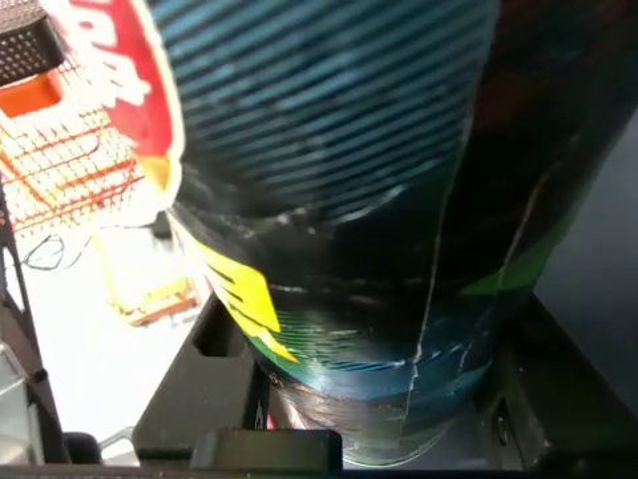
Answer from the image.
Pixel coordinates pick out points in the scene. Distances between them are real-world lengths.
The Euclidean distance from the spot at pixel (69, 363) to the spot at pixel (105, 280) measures 23 cm.
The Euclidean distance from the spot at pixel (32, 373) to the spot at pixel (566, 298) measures 39 cm.
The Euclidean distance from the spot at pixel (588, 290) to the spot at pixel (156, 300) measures 110 cm.
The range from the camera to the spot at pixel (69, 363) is 114 cm.
